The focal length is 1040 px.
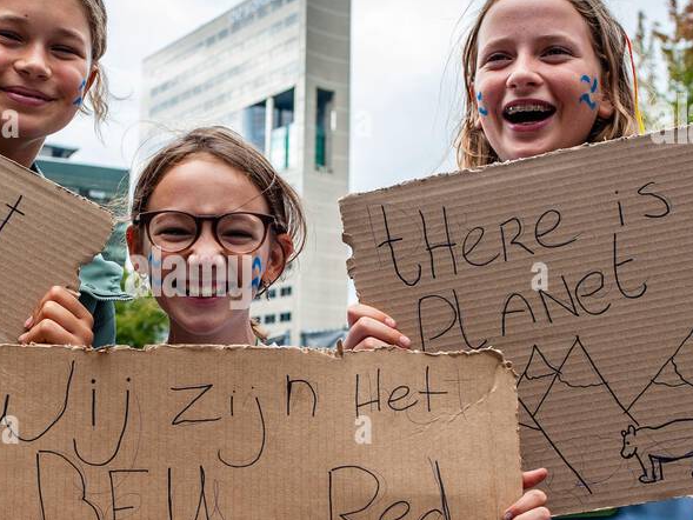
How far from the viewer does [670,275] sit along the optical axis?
1785mm

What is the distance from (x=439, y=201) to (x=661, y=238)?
14.3 inches

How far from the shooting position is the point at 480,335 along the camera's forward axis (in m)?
1.75

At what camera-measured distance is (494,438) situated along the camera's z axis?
160cm

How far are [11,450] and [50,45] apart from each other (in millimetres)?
772

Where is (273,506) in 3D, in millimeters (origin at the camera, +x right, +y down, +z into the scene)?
(-109, 374, 1553)

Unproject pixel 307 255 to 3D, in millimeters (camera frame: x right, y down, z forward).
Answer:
(-87, -8, 2293)

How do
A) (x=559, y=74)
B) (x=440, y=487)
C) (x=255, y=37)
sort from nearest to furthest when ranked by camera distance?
(x=440, y=487) < (x=559, y=74) < (x=255, y=37)

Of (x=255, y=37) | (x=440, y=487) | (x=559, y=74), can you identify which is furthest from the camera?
(x=255, y=37)

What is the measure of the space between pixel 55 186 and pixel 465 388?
2.42 feet

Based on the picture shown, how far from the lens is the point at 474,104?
6.94 ft

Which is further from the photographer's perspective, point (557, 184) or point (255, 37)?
point (255, 37)

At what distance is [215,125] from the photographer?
217 cm

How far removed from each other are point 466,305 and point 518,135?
36cm

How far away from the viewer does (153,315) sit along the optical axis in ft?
97.1

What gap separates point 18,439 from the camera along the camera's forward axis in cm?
148

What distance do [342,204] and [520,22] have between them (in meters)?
0.49

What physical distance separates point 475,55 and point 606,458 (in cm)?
82

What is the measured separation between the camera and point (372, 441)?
1588 millimetres

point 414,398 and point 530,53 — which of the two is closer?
point 414,398

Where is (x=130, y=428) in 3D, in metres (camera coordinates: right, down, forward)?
(-0.33, 0.26, 1.53)

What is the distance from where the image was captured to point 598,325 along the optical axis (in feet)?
5.77

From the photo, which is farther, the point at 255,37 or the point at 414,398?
the point at 255,37
